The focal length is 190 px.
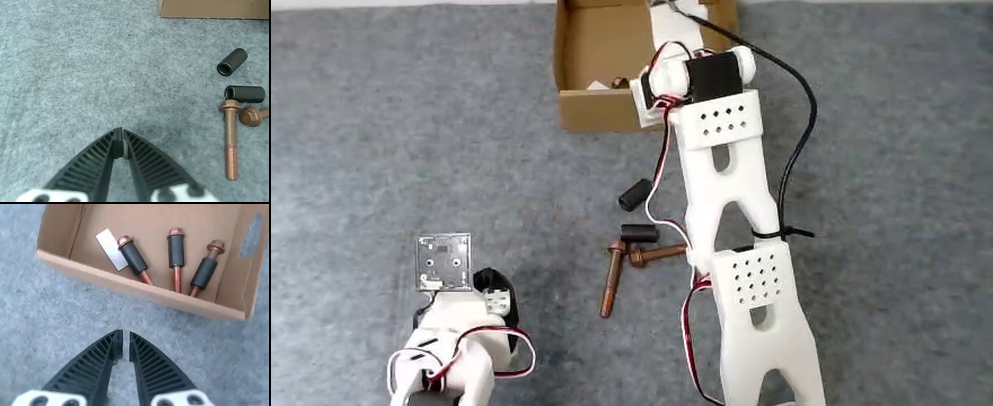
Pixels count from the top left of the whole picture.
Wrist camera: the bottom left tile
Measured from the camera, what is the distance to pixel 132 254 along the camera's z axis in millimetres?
213

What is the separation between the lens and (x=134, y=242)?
0.755 feet

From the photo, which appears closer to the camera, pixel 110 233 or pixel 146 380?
pixel 146 380

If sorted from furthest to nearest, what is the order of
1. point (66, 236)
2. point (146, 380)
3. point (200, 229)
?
point (200, 229)
point (66, 236)
point (146, 380)

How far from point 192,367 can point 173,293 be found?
0.356 feet

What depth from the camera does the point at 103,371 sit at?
0.093m

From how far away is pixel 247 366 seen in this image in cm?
22.3

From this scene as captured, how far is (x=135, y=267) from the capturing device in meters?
0.213

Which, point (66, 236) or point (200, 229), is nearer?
point (66, 236)

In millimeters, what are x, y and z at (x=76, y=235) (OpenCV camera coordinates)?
(-74, -83, 227)

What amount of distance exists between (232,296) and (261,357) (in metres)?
0.092

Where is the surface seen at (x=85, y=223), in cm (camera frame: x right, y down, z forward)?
(-6.4, -9.8, 22.9)

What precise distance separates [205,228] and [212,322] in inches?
4.58

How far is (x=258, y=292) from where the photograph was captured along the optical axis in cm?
23.1

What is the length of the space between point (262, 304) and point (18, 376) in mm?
298

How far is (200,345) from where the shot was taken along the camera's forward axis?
8.82 inches

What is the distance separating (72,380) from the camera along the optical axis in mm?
85
